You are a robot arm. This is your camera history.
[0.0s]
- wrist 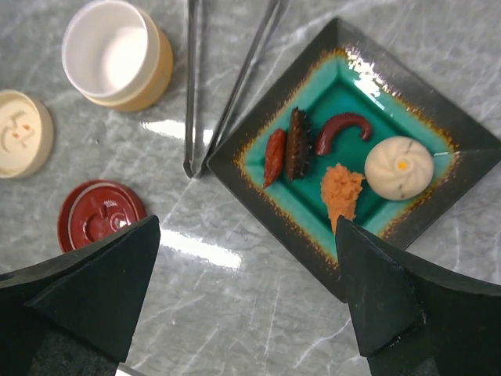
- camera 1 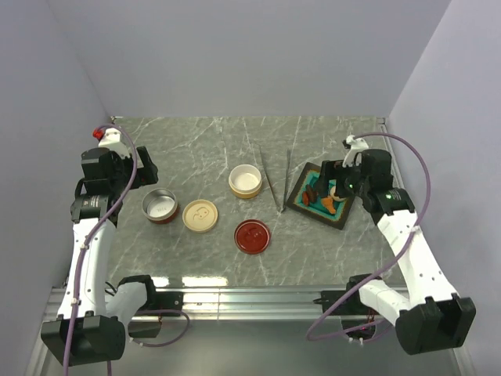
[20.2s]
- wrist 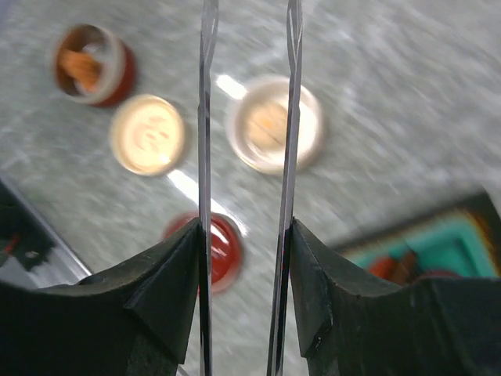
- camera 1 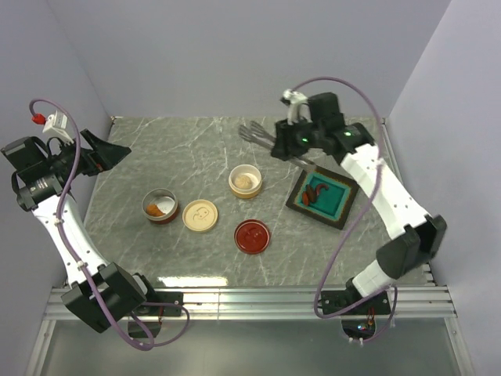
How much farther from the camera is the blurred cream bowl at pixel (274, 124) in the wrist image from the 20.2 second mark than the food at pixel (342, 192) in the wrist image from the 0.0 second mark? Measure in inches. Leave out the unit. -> 3.9
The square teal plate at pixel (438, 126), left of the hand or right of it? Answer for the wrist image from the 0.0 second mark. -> right
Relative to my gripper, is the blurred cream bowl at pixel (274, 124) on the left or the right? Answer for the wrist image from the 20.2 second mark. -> right
